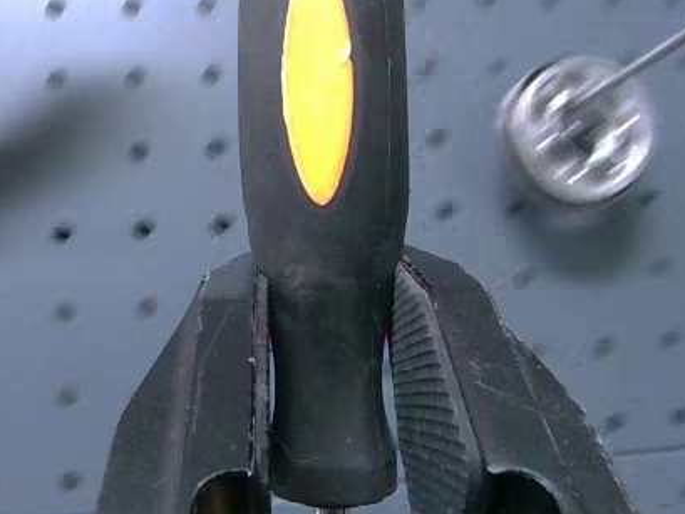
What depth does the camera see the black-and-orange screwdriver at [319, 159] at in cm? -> 8.4 centimeters
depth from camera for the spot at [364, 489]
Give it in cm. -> 8.9 centimeters
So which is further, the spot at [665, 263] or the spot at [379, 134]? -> the spot at [665, 263]
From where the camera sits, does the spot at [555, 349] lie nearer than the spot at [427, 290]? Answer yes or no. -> no
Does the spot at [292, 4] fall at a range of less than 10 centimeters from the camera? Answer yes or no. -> yes
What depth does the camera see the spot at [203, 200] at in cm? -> 21.3 centimeters
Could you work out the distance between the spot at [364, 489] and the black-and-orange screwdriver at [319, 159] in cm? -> 4.4 centimeters
